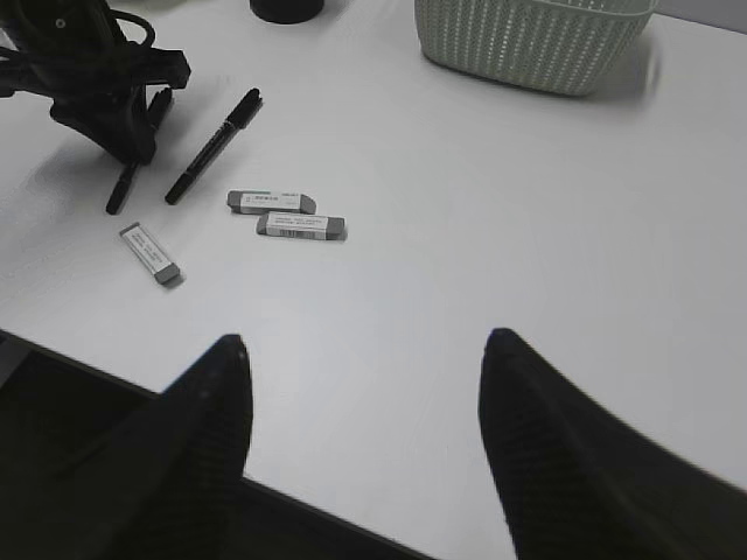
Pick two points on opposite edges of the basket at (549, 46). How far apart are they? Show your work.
True size ≈ 17.2 cm
Edges: (423, 47), (627, 47)
Apparent size = 627 - 423 = 204 px
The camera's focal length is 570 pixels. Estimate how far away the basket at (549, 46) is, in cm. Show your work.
Distance = focal length · true size / apparent size = 570 · 17.2 / 204 = 48.1 cm
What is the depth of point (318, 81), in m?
0.51
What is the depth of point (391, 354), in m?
0.36
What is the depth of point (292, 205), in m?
0.41
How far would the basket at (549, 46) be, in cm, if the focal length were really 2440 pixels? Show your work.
Distance = focal length · true size / apparent size = 2440 · 17.2 / 204 = 205.7 cm
